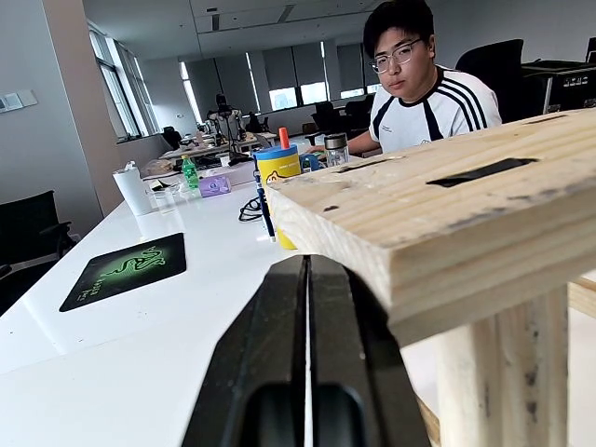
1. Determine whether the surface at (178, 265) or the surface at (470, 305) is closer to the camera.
the surface at (470, 305)
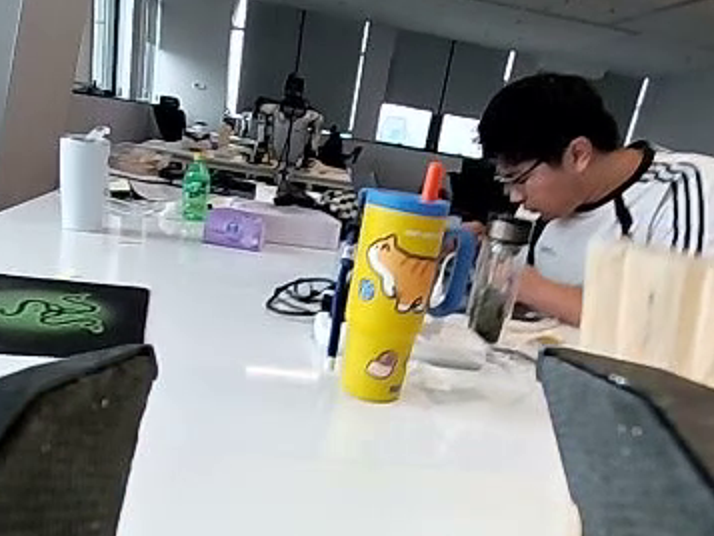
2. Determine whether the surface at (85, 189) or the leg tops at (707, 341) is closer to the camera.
the leg tops at (707, 341)
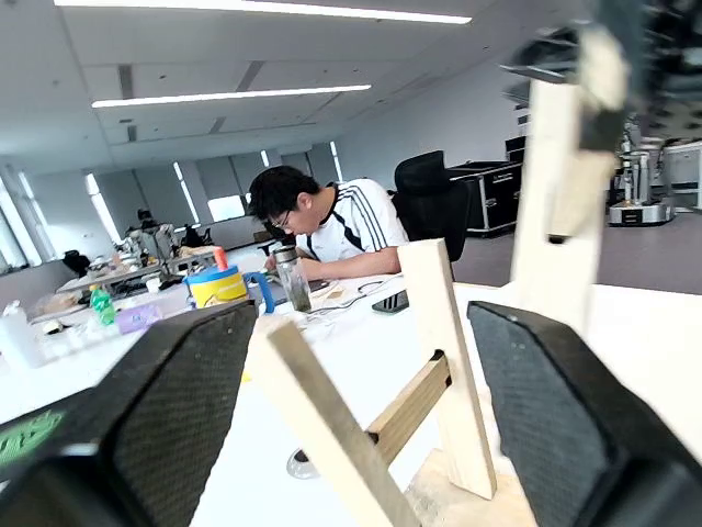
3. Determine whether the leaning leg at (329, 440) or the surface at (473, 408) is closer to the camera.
the leaning leg at (329, 440)
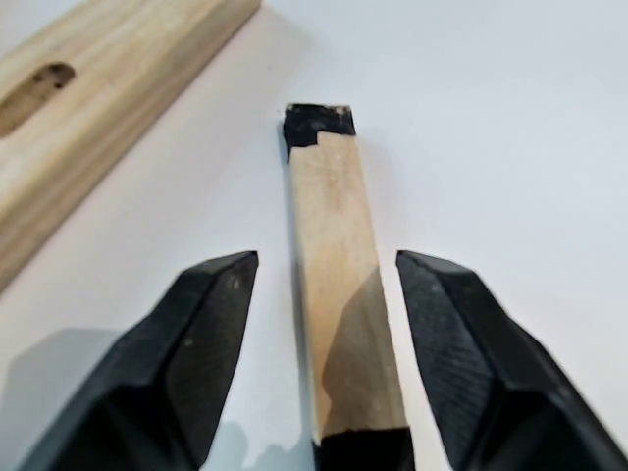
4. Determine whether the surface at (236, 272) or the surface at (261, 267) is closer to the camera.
the surface at (236, 272)
